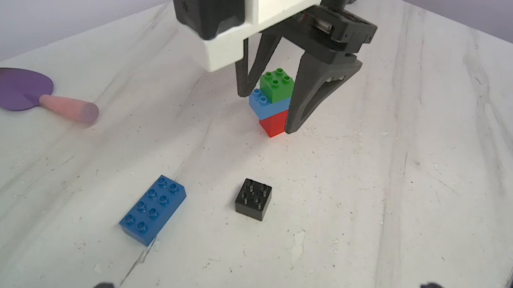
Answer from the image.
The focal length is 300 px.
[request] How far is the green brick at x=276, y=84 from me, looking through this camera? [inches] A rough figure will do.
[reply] Approximately 15 inches
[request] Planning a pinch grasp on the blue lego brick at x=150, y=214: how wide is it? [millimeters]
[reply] Approximately 35 millimeters
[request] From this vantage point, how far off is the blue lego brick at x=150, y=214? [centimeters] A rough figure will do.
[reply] Approximately 31 centimeters
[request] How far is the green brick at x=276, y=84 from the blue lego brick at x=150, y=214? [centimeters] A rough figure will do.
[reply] Approximately 20 centimeters
